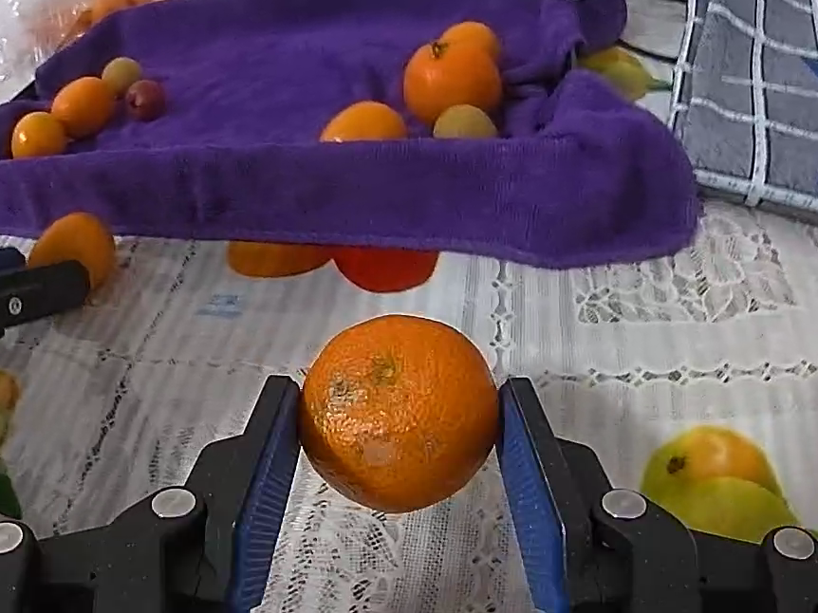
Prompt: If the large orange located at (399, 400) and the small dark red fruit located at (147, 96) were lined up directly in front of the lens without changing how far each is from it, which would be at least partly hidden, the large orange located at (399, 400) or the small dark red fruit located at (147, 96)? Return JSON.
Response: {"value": "the small dark red fruit"}

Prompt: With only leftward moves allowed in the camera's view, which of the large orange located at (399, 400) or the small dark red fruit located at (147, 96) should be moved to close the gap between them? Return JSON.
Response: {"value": "the large orange"}

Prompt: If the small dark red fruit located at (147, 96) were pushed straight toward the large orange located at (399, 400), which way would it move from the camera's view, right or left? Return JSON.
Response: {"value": "right"}

